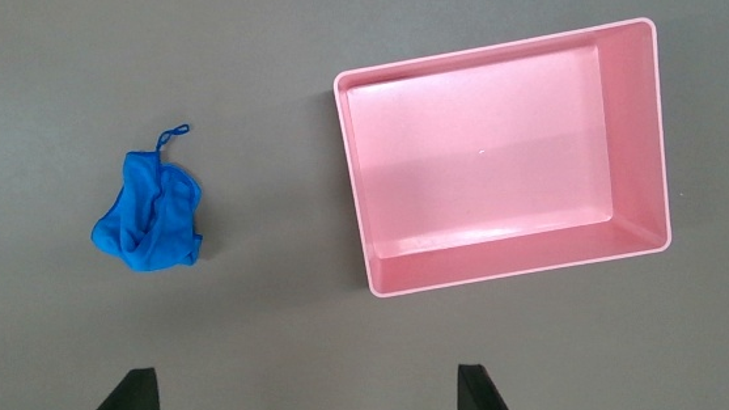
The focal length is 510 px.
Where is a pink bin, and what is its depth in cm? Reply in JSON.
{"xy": [509, 159], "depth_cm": 61.5}
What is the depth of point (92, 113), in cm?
61.9
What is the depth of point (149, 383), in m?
0.15
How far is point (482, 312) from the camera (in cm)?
65.2
